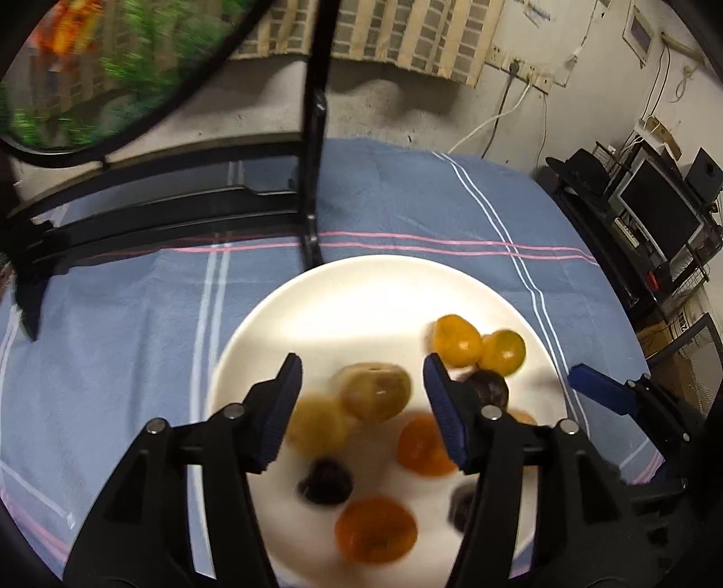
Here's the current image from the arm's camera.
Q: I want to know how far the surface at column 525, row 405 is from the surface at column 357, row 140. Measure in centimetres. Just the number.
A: 39.1
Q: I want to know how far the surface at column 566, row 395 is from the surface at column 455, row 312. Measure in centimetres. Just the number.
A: 14.3
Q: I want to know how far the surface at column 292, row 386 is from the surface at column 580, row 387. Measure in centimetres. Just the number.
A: 17.2
